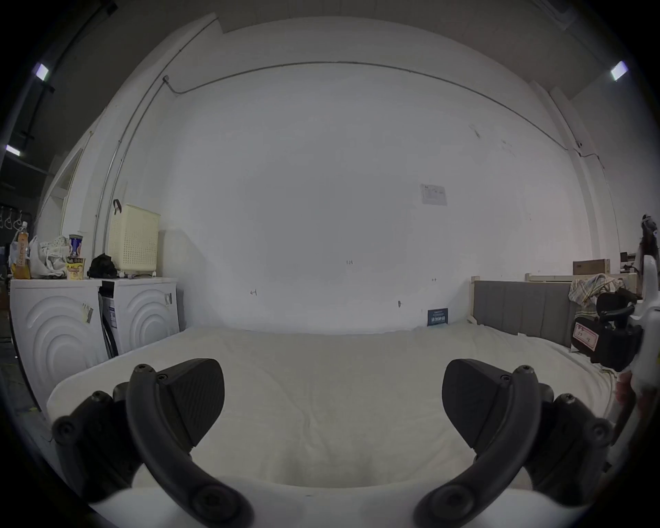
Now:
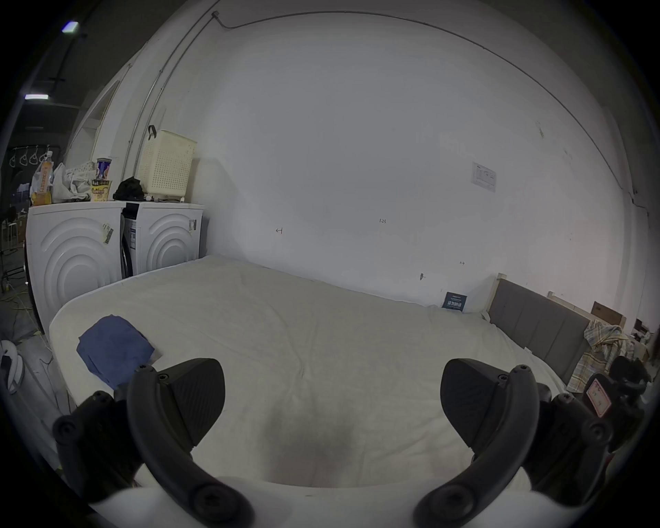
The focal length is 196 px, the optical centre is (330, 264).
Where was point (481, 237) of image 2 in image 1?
[445, 249]
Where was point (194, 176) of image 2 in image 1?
[162, 248]
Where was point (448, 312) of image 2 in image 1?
[434, 328]
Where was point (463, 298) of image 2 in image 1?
[445, 311]
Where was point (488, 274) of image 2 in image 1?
[462, 281]
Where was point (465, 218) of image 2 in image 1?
[425, 238]
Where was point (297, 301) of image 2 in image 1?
[285, 357]
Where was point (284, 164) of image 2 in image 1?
[246, 227]
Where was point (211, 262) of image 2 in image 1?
[194, 333]
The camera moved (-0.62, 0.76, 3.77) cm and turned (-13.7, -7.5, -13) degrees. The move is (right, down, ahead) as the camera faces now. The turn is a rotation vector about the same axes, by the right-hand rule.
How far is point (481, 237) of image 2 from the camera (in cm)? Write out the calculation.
Same point in image 1: (445, 249)
Lens distortion: too large to triangulate
Estimated depth ≈ 108.4 cm
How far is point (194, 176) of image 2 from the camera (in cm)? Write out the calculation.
Same point in image 1: (162, 248)
Lens distortion: too large to triangulate
Estimated depth ≈ 132.1 cm
